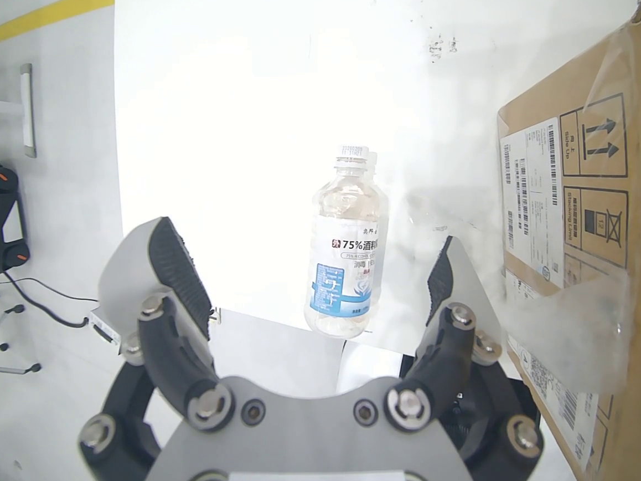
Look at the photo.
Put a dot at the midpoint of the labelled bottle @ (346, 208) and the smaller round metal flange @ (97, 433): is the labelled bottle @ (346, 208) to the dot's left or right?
right
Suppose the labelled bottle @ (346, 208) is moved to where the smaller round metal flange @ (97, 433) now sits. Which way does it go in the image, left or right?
left
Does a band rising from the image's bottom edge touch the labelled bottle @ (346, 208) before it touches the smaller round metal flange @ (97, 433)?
no
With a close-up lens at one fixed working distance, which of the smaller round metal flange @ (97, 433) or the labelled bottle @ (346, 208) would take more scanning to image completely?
the labelled bottle
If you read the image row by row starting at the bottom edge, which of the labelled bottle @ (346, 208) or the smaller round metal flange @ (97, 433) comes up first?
the smaller round metal flange
